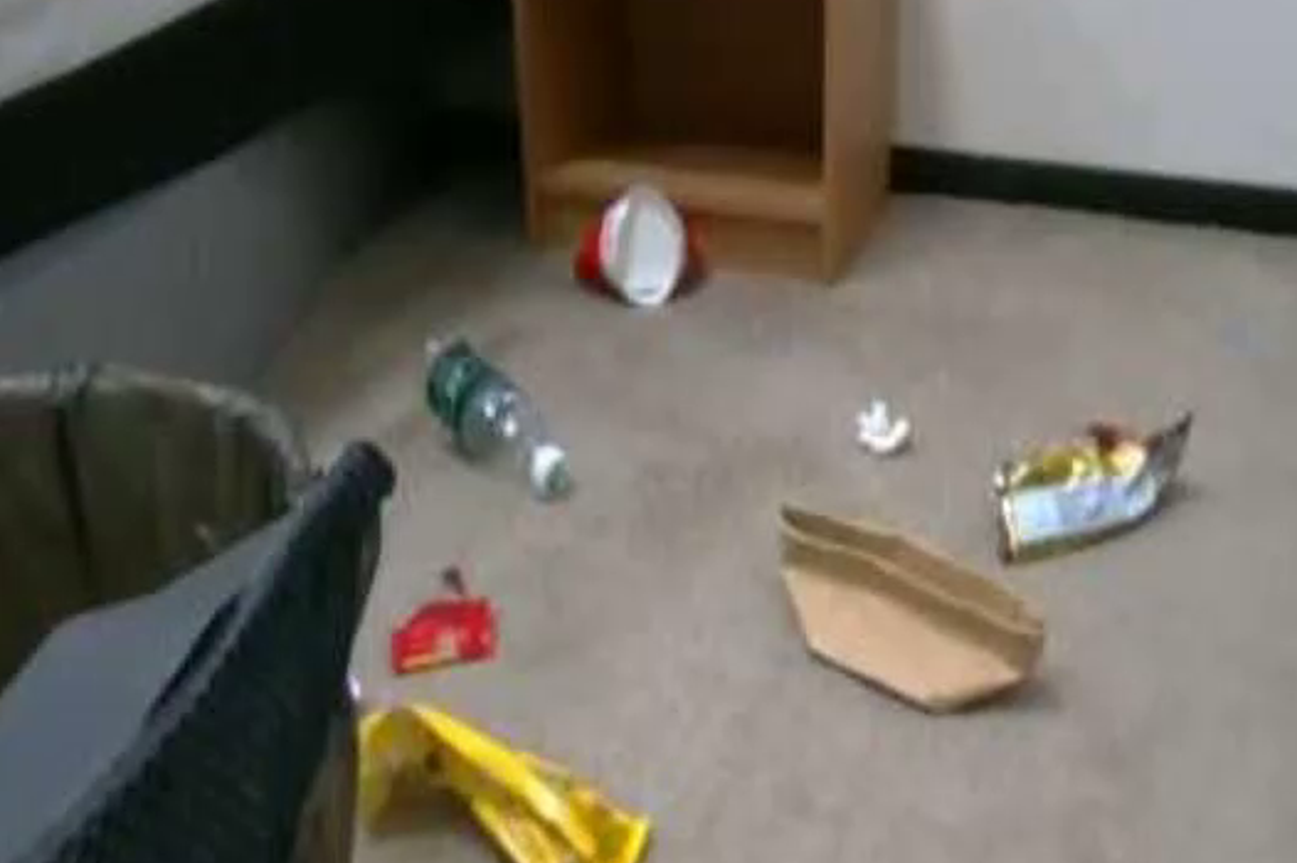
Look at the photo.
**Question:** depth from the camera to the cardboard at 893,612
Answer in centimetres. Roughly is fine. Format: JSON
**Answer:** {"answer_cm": 85}

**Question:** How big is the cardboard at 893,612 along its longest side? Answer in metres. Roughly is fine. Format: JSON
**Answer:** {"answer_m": 0.19}

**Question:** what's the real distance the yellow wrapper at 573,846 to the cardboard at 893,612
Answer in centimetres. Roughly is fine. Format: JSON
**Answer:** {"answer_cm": 27}

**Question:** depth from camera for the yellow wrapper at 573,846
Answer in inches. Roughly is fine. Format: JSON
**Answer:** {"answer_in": 27}

